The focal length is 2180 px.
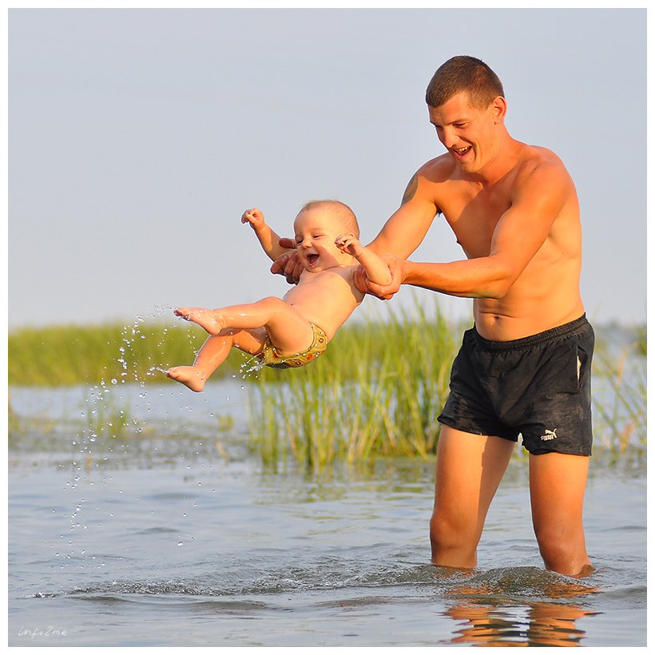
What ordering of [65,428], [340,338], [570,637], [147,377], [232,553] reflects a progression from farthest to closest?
[147,377], [65,428], [340,338], [232,553], [570,637]

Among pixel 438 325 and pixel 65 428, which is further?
pixel 65 428

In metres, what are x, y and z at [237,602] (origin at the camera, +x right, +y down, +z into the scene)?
(-0.39, 1.20, 9.51)

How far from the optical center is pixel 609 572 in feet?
34.4

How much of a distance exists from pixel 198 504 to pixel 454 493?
5.96 meters

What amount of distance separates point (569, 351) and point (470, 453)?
680 mm

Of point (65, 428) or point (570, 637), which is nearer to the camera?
point (570, 637)

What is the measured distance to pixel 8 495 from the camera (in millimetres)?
15617

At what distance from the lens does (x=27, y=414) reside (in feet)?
80.9

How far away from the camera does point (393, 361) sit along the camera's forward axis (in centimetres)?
1670

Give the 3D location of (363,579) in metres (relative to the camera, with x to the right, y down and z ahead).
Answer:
(0.17, 1.21, 10.48)

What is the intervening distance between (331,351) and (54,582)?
7.20m

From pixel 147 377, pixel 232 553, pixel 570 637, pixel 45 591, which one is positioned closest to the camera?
pixel 570 637

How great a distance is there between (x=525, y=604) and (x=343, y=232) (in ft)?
5.57

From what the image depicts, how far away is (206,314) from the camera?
306 inches

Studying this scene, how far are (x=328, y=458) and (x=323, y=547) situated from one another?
4.51m

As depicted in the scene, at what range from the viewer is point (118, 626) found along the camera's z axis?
8.73 metres

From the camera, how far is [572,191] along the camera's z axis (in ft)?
28.5

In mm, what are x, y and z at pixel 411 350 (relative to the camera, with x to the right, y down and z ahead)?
(647, 175, 16734)

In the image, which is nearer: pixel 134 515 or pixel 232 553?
pixel 232 553

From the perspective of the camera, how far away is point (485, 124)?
8.52 metres

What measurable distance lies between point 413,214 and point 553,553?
156cm

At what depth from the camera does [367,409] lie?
55.1 ft
